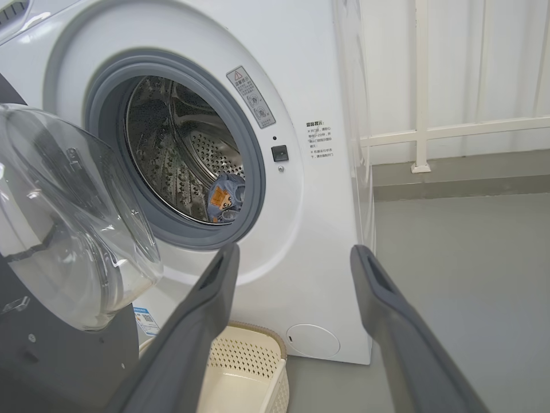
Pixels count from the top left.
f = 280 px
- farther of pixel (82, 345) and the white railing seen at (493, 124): white railing seen at (493, 124)
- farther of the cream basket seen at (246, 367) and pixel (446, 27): pixel (446, 27)
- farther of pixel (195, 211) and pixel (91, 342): pixel (195, 211)
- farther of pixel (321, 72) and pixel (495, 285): pixel (495, 285)
